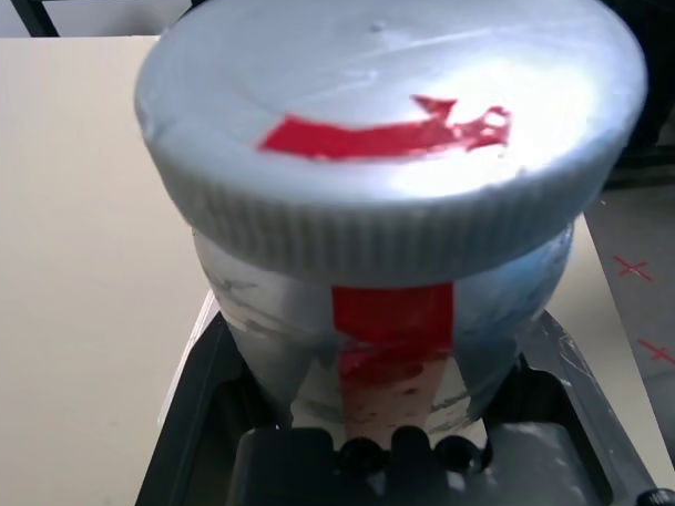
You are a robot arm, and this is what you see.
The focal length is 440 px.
* **pixel (429, 78) depth estimate (mm):** 54
* **range to pixel (212, 486) (mm):** 72
* **pixel (265, 12) camera range (mm):** 64
* **straight-line distance pixel (612, 497) to pixel (584, 501) (mm):** 7
* **depth at pixel (612, 497) (mm):** 60
* **measured depth of pixel (435, 367) (mm):** 65
